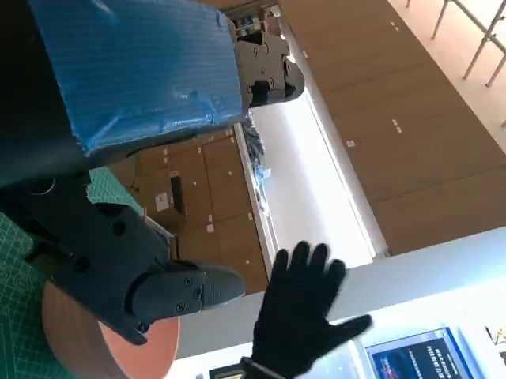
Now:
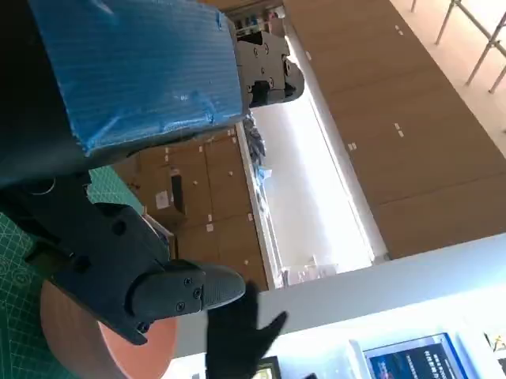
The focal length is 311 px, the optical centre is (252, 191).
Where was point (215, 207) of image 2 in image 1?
[215, 207]
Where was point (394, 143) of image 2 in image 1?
[392, 140]
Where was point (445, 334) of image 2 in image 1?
[447, 329]
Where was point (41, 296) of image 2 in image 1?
[43, 300]
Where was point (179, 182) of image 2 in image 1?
[178, 184]
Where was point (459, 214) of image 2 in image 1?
[459, 209]
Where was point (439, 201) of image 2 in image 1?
[439, 196]
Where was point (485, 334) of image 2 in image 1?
[486, 328]
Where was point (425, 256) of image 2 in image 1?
[425, 251]
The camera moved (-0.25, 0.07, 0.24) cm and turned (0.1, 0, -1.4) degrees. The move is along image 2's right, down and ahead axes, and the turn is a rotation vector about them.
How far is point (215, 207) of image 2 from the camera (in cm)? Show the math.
Match in image 1: (215, 207)
Lens distortion: small
Without the rotation = (215, 207) rotated by (-0.1, 0, 1.4) degrees = (215, 207)
Disparity in x = 215 - 215 = 0 px, too small to triangulate
Depth ≈ 200.7 cm
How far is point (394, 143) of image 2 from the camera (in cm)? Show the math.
Match in image 1: (392, 140)
Lens distortion: small
Without the rotation = (392, 140) rotated by (-0.1, 0, 1.4) degrees = (393, 144)
Disparity in x = 393 - 394 = -1 px, too small to triangulate
Depth ≈ 189.5 cm
